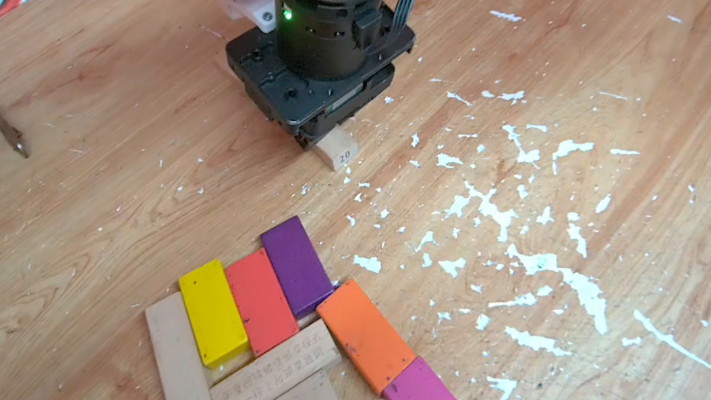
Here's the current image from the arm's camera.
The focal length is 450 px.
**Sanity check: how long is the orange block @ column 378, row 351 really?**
about 5.9 centimeters

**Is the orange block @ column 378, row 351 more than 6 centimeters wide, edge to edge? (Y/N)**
N

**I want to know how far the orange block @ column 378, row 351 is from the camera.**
about 26.5 centimeters

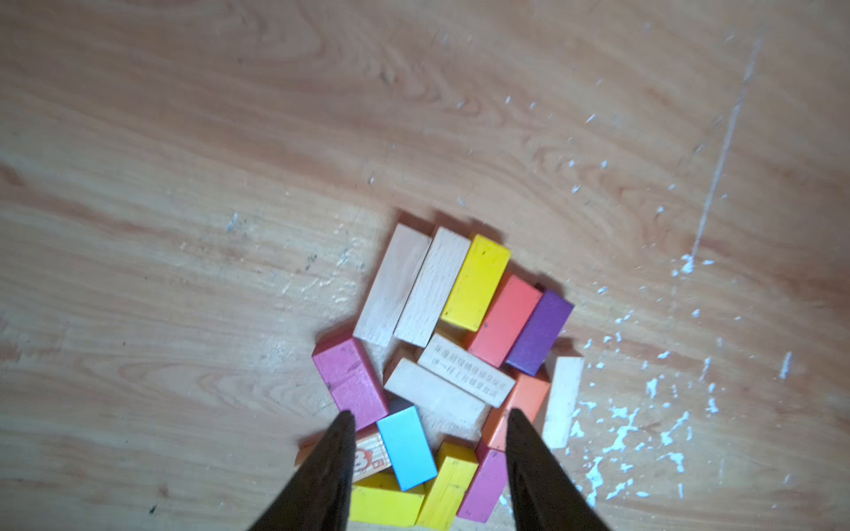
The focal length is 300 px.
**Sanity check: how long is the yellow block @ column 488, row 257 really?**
about 5.9 centimeters

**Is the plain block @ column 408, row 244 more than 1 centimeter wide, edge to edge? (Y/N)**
Y

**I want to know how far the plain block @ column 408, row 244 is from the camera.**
about 19.4 centimeters

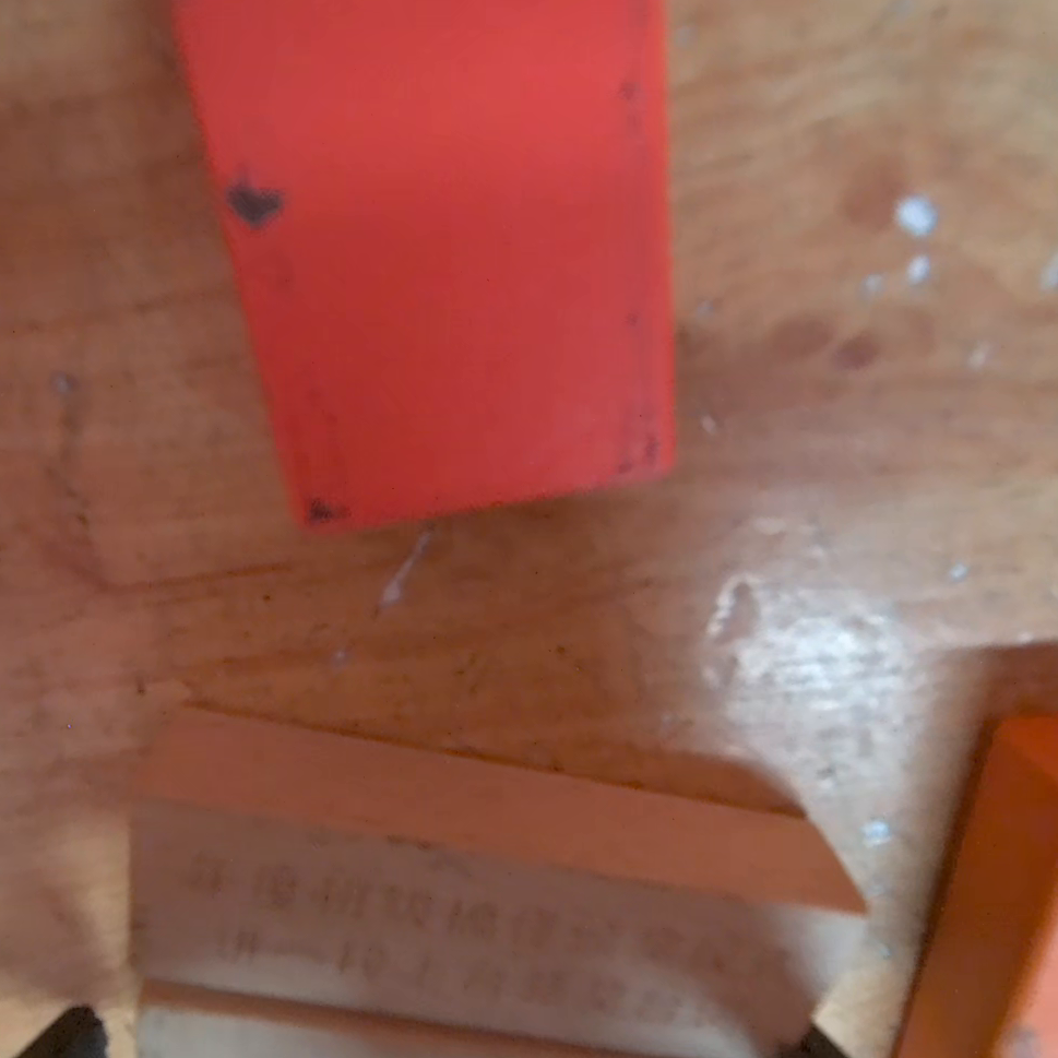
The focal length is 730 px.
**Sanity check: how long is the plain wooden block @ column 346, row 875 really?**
about 7.4 centimeters

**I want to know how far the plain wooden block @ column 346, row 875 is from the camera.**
about 7.2 centimeters

